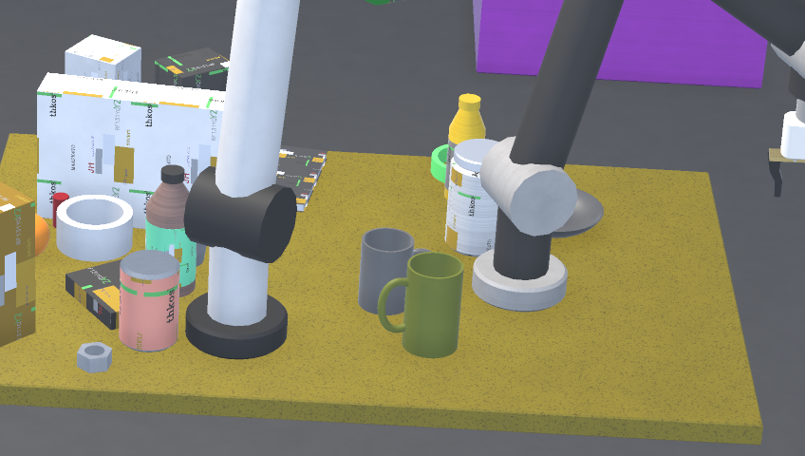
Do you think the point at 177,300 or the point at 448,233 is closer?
the point at 177,300

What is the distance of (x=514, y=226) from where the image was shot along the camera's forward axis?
3.575 metres

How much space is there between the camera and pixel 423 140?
5.756m

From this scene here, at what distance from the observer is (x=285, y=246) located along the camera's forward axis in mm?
3441

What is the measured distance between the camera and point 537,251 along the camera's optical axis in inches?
141.45

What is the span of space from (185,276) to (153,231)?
77mm

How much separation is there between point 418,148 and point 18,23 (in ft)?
3.393

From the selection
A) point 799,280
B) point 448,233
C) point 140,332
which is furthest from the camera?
point 799,280

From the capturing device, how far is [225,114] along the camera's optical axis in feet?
11.053

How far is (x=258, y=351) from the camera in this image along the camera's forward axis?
11.321 ft

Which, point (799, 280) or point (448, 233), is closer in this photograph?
point (448, 233)

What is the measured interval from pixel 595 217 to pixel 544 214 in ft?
0.918

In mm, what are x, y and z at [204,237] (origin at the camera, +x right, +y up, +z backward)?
(-244, -12, -3407)

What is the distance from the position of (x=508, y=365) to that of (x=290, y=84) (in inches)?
100.71

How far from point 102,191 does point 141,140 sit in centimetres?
9.8

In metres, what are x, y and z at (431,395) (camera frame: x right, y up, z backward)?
(0.036, -0.206, -3.402)

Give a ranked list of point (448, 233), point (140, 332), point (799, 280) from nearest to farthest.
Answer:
point (140, 332), point (448, 233), point (799, 280)

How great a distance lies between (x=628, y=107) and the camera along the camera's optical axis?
5961 millimetres

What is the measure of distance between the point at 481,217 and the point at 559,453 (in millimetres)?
1091

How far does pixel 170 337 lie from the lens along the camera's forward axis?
345.5 centimetres

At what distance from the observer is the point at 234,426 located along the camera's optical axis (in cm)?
471.4

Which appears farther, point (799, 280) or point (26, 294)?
point (799, 280)

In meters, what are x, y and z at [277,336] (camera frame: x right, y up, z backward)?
(-0.156, -0.136, -3.464)
